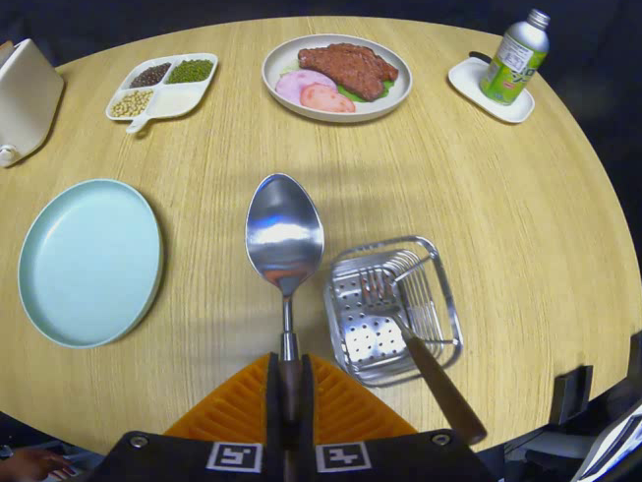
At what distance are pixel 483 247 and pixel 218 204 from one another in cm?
29.1

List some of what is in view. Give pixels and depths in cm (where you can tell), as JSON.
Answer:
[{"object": "pale blue plate", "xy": [90, 263], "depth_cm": 29.2}, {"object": "bottle", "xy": [516, 58], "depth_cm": 31.6}, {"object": "spoon", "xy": [284, 232], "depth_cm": 17.1}, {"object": "wire cutlery holder", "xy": [391, 308]}]

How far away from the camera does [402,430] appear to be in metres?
0.08

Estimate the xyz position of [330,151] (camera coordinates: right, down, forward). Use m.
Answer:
(0.013, -0.116, 0.356)

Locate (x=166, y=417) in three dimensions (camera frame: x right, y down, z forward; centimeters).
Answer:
(-14.7, 20.5, 24.7)

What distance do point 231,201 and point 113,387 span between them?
0.27 meters

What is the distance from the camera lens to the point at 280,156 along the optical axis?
35.3cm

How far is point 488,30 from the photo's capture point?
20.13 inches

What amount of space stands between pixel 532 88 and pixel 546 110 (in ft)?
0.23

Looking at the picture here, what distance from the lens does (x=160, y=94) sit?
0.38m

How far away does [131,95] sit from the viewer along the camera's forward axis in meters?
0.38

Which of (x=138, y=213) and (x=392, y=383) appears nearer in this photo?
(x=392, y=383)

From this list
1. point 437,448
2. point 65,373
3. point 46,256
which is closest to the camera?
point 437,448

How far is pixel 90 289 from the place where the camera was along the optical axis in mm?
282

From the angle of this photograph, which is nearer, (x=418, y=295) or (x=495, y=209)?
(x=418, y=295)

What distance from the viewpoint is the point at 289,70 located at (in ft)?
1.30

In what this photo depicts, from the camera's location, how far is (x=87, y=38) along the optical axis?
0.48 m

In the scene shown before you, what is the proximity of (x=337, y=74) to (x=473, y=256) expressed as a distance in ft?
1.01
